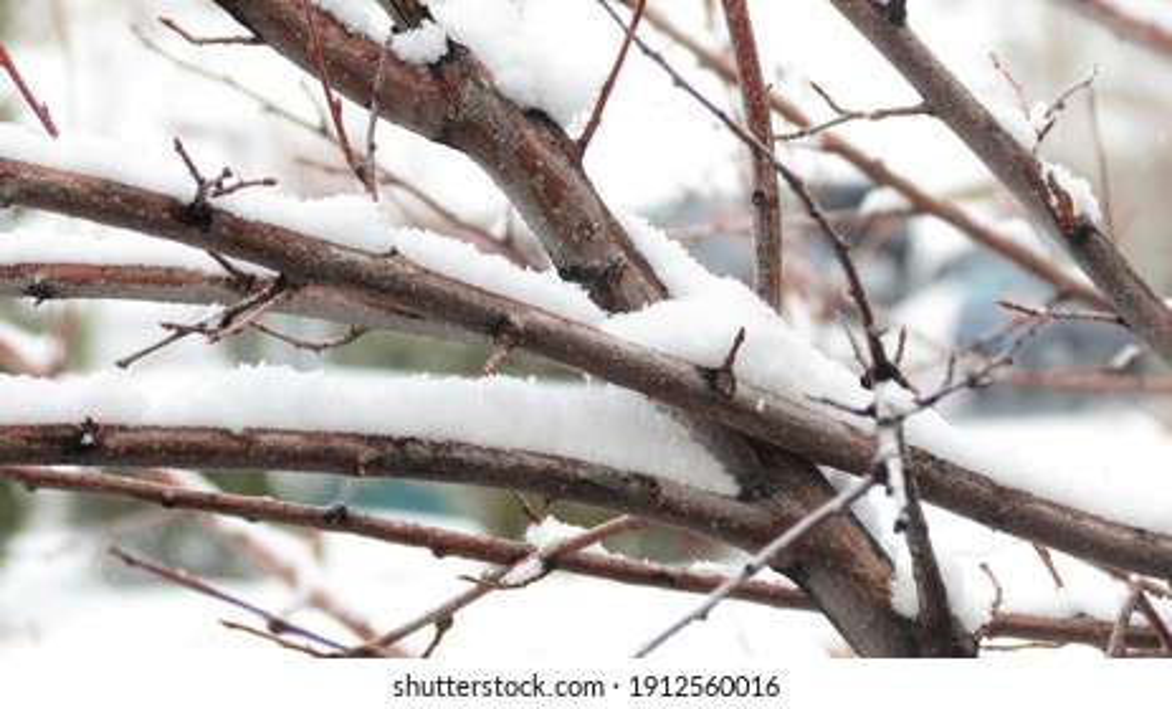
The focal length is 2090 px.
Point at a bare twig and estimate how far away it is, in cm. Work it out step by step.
Location: (502, 583)
Edge pixels: (360, 654), (636, 517)
Apparent span = √((636 - 360)² + (654 - 517)²) = 308 px
Real span ≈ 16.0 cm
Distance from the camera = focal length × real span / apparent span = 2090 × 16.0 / 308 = 108.6 cm
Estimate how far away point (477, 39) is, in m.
1.05
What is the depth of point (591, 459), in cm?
99.9
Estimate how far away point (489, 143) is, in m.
1.04
